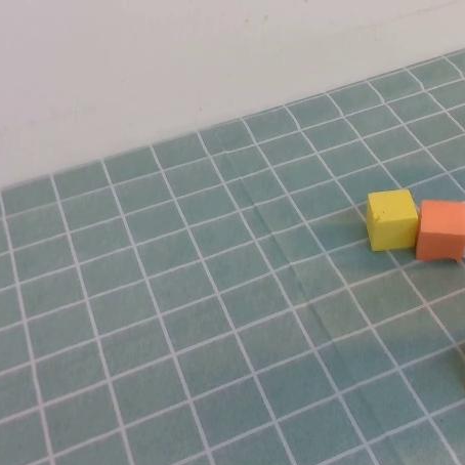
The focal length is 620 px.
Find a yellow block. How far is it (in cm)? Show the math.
Pixel: (393, 220)
Edge pixels: (389, 190), (394, 248)
Apparent span = √((394 − 389)² + (248 − 190)²) = 58 px
True span ≈ 4.7 cm
Distance from the camera = focal length × true span ÷ apparent span = 620 × 4.7 ÷ 58 = 50.2 cm
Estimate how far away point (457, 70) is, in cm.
69.2
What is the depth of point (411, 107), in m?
0.651
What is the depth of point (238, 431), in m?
0.422
